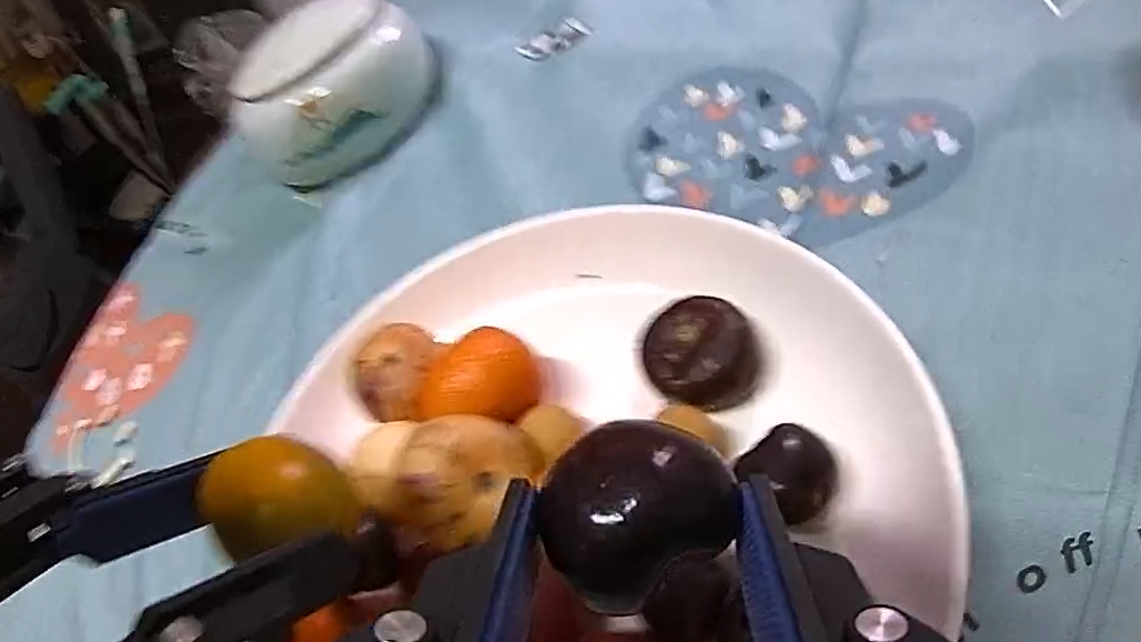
> Which would be the incorrect pick if the instruction was 'take the one on the left in this view', the yellow fruit at pixel (x=265, y=494) or the dark purple fruit at pixel (x=636, y=494)?
the dark purple fruit
> If you removed whichever of the yellow fruit at pixel (x=265, y=494) or the dark purple fruit at pixel (x=636, y=494) is further right in the image, which would remain?
the yellow fruit
